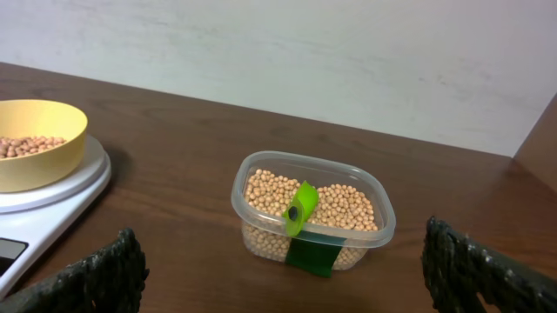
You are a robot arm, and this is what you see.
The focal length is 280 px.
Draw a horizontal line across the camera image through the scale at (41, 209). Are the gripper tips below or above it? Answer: below
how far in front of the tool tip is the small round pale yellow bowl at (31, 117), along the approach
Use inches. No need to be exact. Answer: 9 in
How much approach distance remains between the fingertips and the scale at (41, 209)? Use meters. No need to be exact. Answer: 0.14 m
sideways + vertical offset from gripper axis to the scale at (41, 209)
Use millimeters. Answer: left 222 mm, down 86 mm
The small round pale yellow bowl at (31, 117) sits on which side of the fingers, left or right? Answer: left
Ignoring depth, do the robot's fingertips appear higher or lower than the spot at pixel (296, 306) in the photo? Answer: higher
